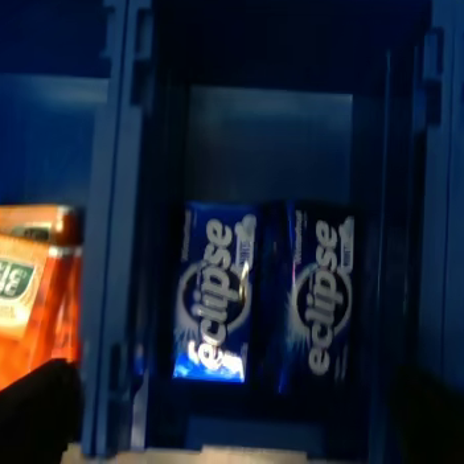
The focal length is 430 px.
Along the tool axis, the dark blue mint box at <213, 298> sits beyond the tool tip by 0.072 meters.
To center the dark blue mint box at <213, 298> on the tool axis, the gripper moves 0.013 meters to the left and 0.036 meters down.
